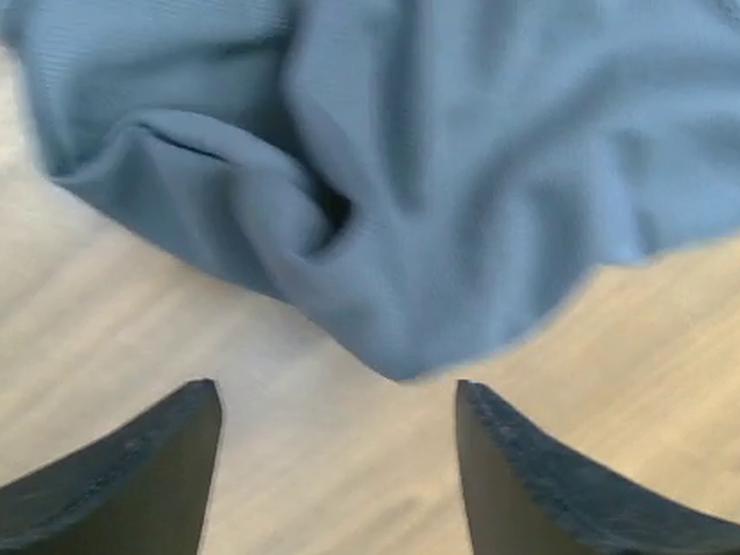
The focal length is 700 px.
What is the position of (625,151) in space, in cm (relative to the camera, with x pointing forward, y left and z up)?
(18.2, -6.6, 3.2)

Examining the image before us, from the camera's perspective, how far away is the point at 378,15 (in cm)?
16.7

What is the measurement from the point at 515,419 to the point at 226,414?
0.347 ft

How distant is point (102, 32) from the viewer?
159 mm

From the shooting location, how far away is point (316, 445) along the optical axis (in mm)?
205

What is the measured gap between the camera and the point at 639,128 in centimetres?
18.2

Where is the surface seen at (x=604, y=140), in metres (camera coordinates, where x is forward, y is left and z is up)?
(0.180, -0.060, 0.035)

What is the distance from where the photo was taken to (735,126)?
186mm

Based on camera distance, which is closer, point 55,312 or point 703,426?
point 55,312

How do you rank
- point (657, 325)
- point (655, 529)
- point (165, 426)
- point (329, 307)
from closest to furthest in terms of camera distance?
point (655, 529), point (165, 426), point (329, 307), point (657, 325)

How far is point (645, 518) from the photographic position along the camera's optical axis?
0.073 metres

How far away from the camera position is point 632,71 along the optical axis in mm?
182

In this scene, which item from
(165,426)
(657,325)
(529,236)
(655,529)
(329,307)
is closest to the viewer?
(655,529)

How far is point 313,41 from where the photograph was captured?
0.163m

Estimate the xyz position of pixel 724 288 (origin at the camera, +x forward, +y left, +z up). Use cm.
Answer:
(20.9, -10.7, -0.3)

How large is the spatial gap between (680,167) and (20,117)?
167mm

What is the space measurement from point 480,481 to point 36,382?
12.8cm

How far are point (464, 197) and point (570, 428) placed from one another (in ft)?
0.291

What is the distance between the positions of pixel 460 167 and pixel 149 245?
81 millimetres

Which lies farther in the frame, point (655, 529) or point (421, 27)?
point (421, 27)

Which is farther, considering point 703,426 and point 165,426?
point 703,426

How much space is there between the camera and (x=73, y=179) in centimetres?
16.0

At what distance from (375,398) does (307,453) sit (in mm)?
27
